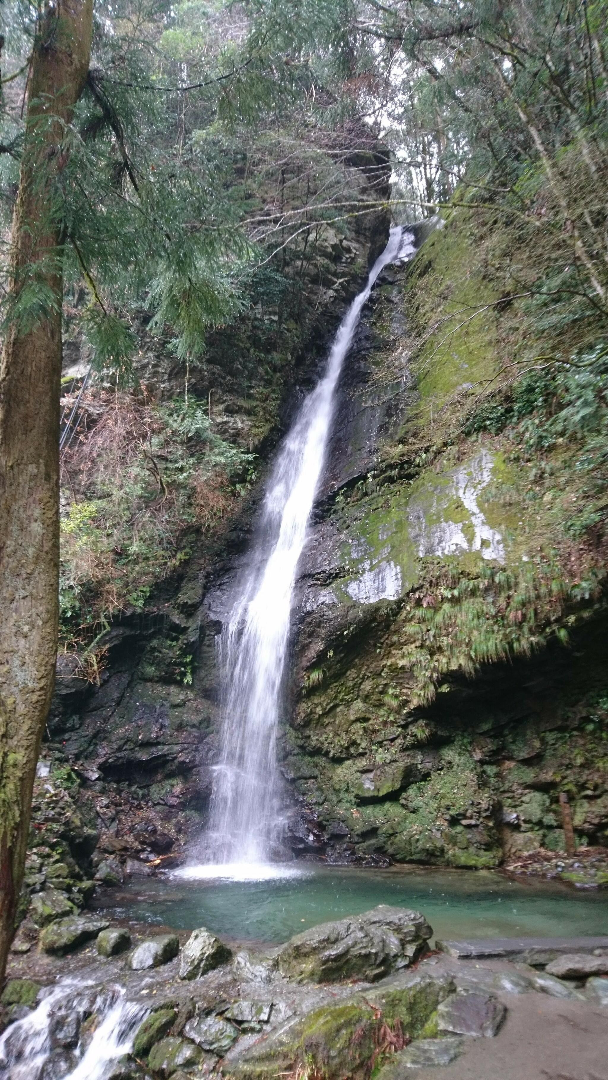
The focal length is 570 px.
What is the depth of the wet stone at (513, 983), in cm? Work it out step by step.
Edge pixels: (494, 980), (532, 987)
Physical size ≈ 22.8 cm
Apparent size = sqrt((532 - 494)^2 + (987 - 980)^2) = 39 px
Distance from the camera = focal length * physical size / apparent size = 570 * 22.8 / 39 = 333.2 cm
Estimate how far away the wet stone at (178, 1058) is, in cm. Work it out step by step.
Edge pixels: (148, 1067), (197, 1044)
Physical size ≈ 31.4 cm
Apparent size = sqrt((197 - 148)^2 + (1067 - 1044)^2) = 54 px
Distance from the camera = focal length * physical size / apparent size = 570 * 31.4 / 54 = 331.4 cm
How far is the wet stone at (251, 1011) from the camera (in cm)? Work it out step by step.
Edge pixels: (225, 1011), (270, 1011)
Physical size ≈ 27.8 cm
Apparent size = 270 - 225 = 45 px
Distance from the camera = focal length * physical size / apparent size = 570 * 27.8 / 45 = 352.1 cm
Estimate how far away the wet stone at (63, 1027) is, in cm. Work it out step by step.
Edge pixels: (67, 1011), (67, 1048)
Physical size ≈ 24.5 cm
Apparent size = 1048 - 1011 = 37 px
Distance from the camera = focal length * physical size / apparent size = 570 * 24.5 / 37 = 377.4 cm
